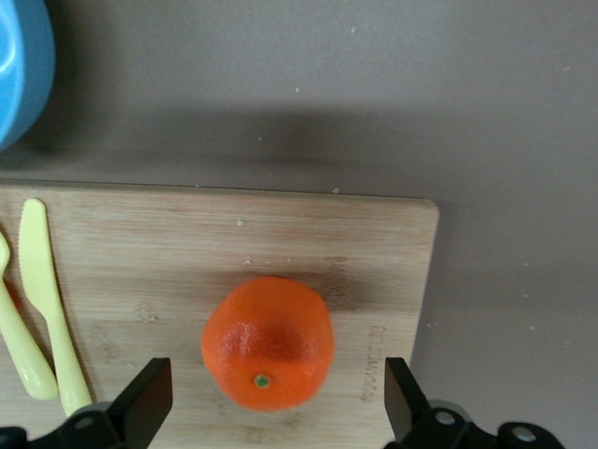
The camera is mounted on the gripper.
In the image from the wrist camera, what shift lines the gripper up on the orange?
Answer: left: 0.7 cm, up: 0.8 cm
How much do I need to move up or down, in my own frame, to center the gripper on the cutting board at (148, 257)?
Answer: up: 3.9 cm
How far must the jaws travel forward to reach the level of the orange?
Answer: 1.4 cm
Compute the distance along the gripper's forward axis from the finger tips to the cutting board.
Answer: 6.1 cm
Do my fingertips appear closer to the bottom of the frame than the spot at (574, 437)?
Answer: no
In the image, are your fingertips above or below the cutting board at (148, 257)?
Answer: below
